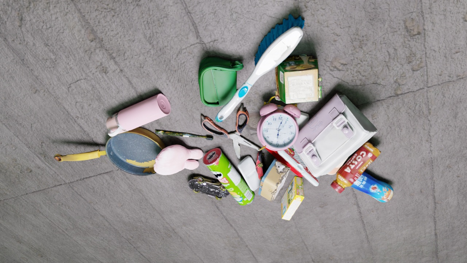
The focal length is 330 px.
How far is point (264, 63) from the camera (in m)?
0.801
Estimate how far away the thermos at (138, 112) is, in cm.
98.0
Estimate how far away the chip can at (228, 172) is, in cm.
113.2
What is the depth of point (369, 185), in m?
1.062
